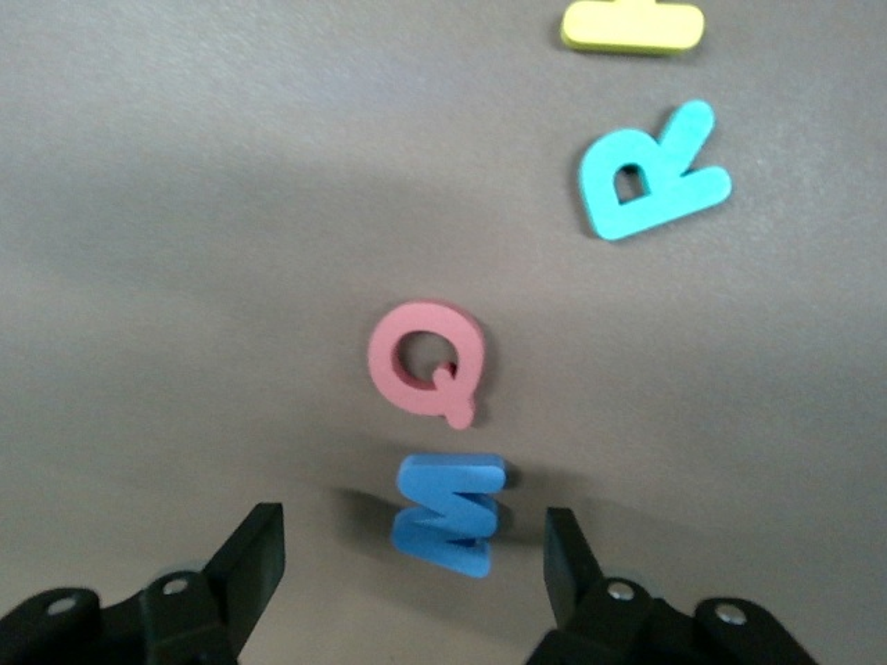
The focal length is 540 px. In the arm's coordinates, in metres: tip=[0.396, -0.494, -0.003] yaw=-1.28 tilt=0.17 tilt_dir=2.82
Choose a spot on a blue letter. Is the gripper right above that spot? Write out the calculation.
Blue letter: at (446, 513)
Where the gripper would land: (414, 541)
Offset right in the image ≈ 0.010 m
Offset up in the image ≈ 0.010 m
Image right, in the arm's axes = (cos(yaw), sin(yaw)) = (cos(-1.28), sin(-1.28)) = (0.287, -0.958)
Image up, in the arm's axes = (-sin(yaw), cos(yaw)) = (0.958, 0.287)
Move = offset right × image right + offset up × image up = 0.010 × (0.287, -0.958) + 0.010 × (0.958, 0.287) = (0.012, -0.007) m
New position = tip + move = (0.396, -0.494) + (0.012, -0.007) = (0.408, -0.501) m
Length of the move = √(0.012² + (-0.007)²) = 0.014 m
Lined up (within 0.02 m)? 0.014 < 0.02, so yes
